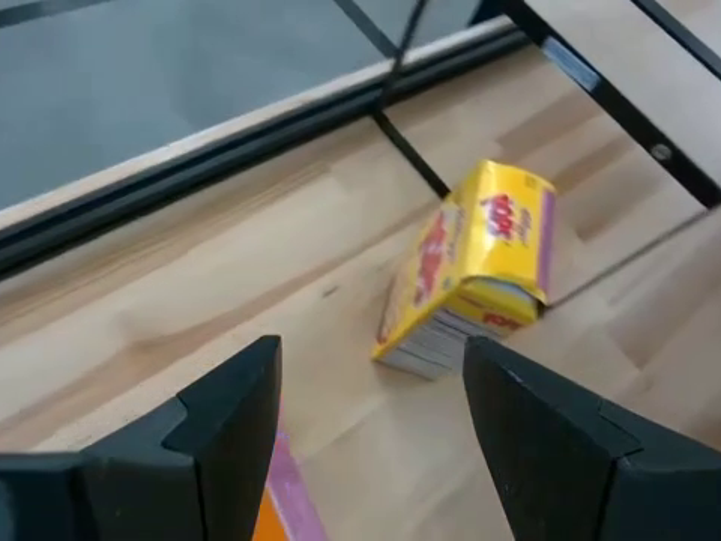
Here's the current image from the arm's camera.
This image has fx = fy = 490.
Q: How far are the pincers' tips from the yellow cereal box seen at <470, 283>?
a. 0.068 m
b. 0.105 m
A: b
